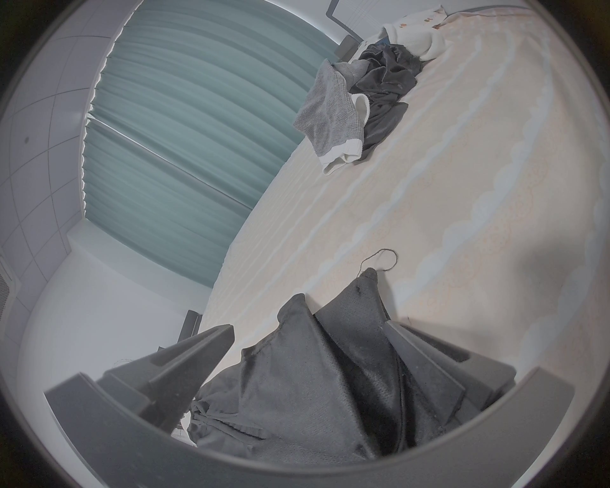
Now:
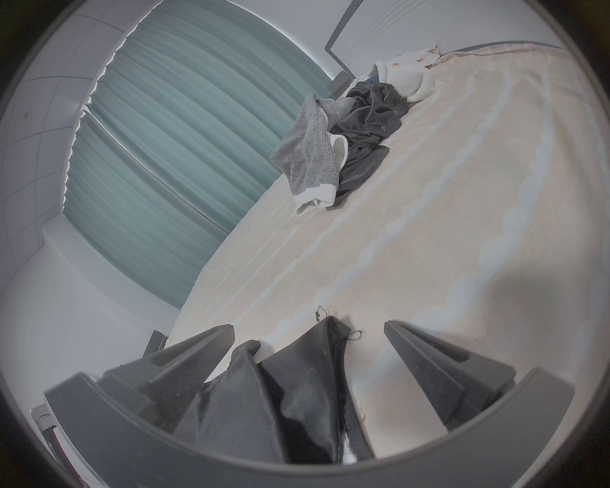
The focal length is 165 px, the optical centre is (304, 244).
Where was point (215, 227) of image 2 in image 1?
[238, 205]
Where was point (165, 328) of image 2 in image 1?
[199, 307]
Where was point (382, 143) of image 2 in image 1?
[401, 100]
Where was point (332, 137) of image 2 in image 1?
[353, 96]
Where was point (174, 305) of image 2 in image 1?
[206, 284]
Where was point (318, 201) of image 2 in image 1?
[346, 156]
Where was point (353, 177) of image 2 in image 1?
[377, 131]
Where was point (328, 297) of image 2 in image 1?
[367, 232]
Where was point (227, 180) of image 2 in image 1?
[244, 158]
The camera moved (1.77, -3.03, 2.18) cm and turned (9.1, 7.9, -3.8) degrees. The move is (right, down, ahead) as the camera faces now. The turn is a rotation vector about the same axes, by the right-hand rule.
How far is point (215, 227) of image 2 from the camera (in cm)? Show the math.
Match in image 1: (238, 205)
Lens distortion: too large to triangulate
Depth by eye ≈ 158.8 cm
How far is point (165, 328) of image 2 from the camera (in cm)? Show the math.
Match in image 1: (199, 307)
Lens distortion: too large to triangulate
Depth by eye ≈ 179.0 cm
